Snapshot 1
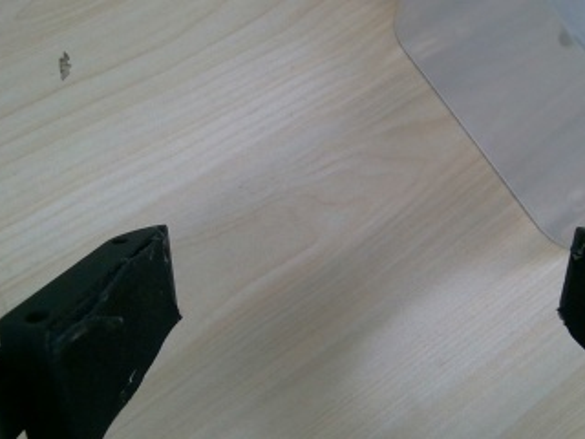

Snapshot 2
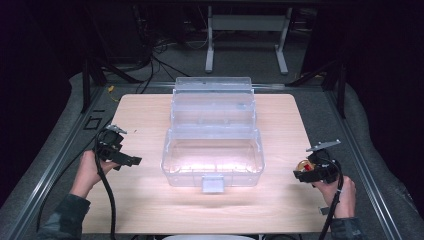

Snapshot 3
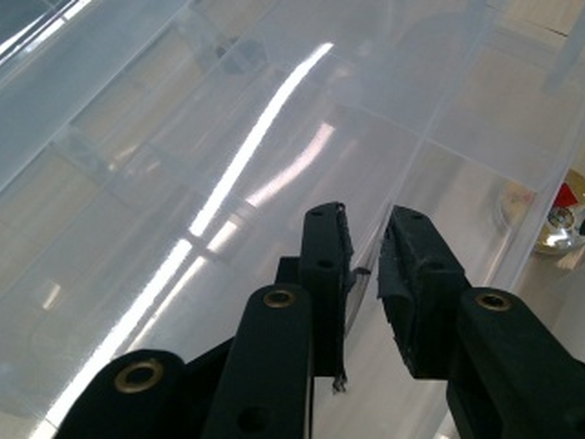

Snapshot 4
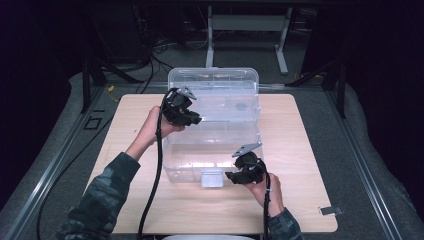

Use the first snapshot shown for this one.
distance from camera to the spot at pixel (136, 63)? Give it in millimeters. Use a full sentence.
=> The depth of the spot at pixel (136, 63) is 222 mm.
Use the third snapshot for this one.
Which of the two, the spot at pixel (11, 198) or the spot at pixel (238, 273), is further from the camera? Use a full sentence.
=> From the camera's viewpoint, the farther of the spot at pixel (11, 198) and the spot at pixel (238, 273) is the spot at pixel (11, 198).
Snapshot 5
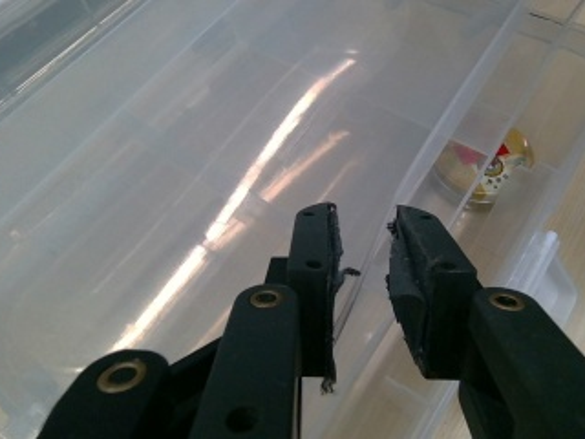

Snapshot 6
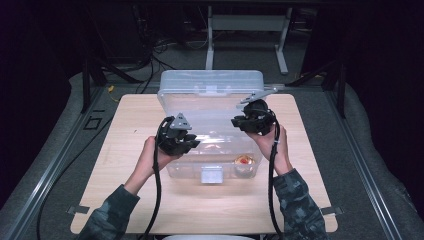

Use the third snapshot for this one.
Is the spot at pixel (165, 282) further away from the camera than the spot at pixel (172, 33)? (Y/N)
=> N
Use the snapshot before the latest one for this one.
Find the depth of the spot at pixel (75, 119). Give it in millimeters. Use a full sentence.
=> From the lens, the spot at pixel (75, 119) is about 364 mm away.
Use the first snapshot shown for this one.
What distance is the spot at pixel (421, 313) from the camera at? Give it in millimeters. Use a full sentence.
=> Relative to the camera, the spot at pixel (421, 313) sits at a depth of 190 mm.
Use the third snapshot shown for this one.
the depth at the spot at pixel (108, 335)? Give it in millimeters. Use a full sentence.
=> From the lens, the spot at pixel (108, 335) is about 287 mm away.
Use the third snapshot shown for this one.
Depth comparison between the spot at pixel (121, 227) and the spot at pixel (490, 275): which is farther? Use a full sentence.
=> Of the spot at pixel (121, 227) and the spot at pixel (490, 275), the one farther from the camera is the spot at pixel (121, 227).
